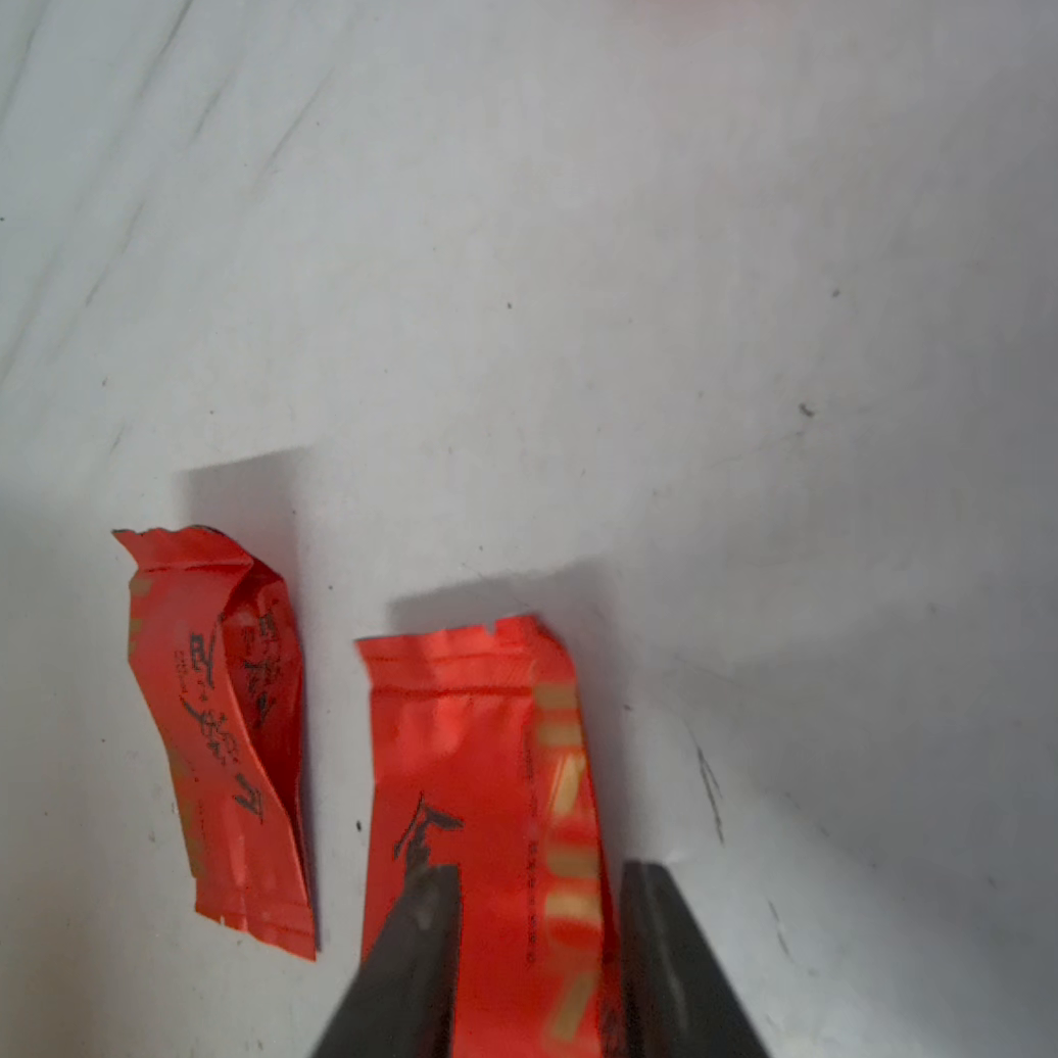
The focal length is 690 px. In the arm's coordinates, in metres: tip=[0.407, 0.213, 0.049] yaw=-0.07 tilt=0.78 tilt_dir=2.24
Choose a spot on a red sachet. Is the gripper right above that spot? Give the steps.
Red sachet: pixel (212, 629)
Spot straight below the gripper: (622, 853)
Gap right in the picture ≈ -0.099 m
Gap up in the picture ≈ 0.030 m
Picture right, in the arm's axes = (cos(yaw), sin(yaw)) = (cos(-0.07), sin(-0.07)) = (0.998, -0.070)
Picture up, in the arm's axes = (-sin(yaw), cos(yaw)) = (0.070, 0.998)
Move = gap right × picture right + gap up × picture up = -0.099 × (0.998, -0.070) + 0.030 × (0.070, 0.998) = (-0.097, 0.037) m
Goal = tip + move = (0.407, 0.213) + (-0.097, 0.037) = (0.310, 0.250) m
Length of the move = √((-0.097)² + 0.037²) = 0.104 m
Lined up (within 0.02 m)? 0.104 ≥ 0.02, so no
